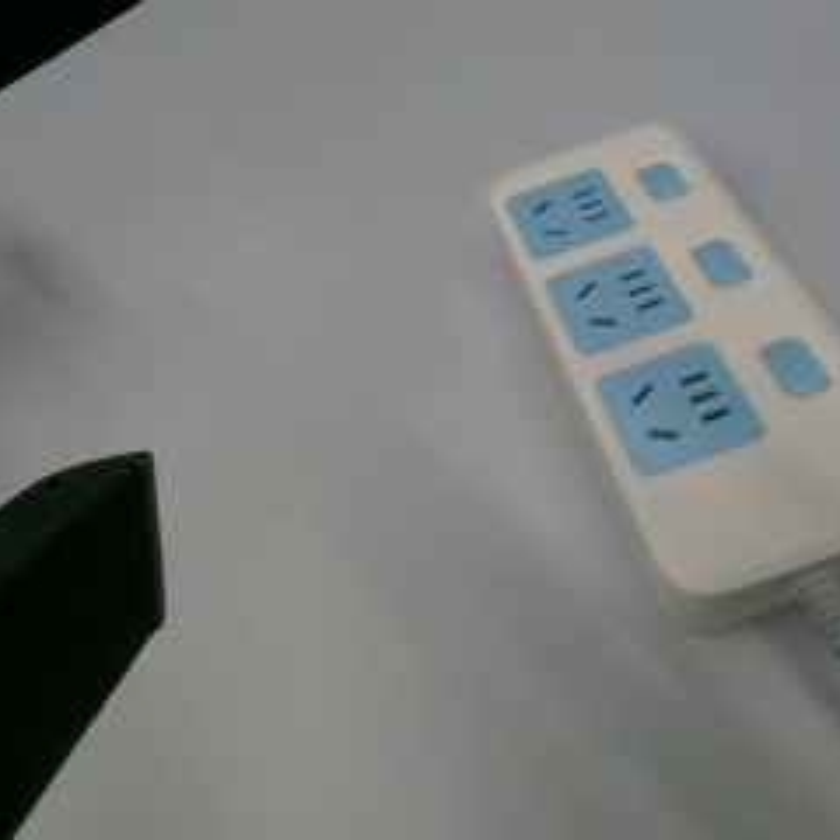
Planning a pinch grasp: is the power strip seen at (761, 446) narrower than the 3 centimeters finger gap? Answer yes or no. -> No.
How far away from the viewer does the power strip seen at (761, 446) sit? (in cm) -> 18.7 centimeters.
